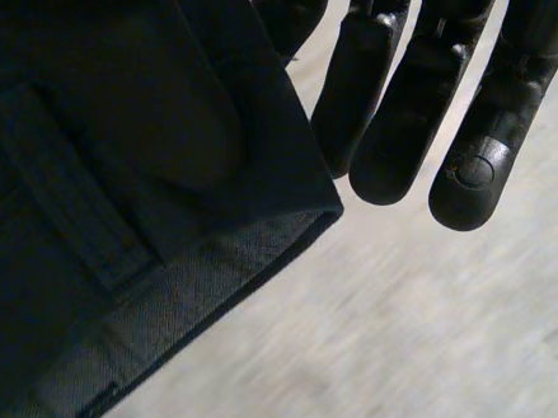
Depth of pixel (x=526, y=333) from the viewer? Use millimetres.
601
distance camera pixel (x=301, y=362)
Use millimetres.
533
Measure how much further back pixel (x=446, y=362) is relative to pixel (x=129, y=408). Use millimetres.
85
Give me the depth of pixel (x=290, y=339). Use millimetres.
541
